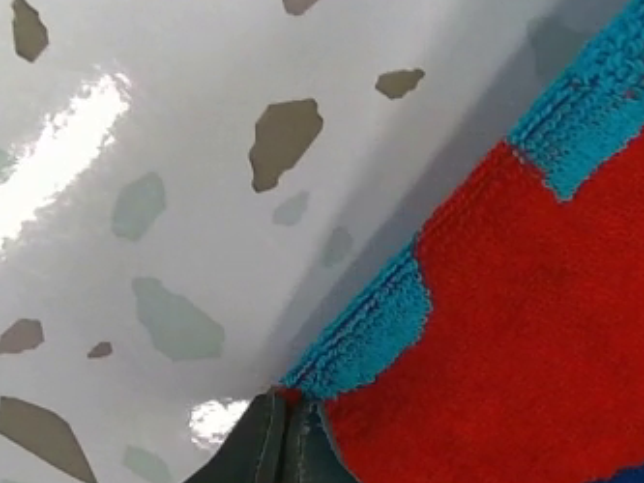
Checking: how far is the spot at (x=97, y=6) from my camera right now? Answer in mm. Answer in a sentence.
I'd say 132 mm.
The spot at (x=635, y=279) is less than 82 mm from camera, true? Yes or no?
No.
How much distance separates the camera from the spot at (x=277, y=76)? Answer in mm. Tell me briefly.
About 138 mm.
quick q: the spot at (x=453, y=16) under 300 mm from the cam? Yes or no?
Yes.
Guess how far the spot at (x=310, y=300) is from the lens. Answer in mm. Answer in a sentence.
The depth is 150 mm.
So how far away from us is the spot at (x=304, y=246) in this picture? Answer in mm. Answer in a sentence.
It's 147 mm away.
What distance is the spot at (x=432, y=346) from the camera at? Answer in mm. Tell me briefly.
Somewhere near 148 mm.
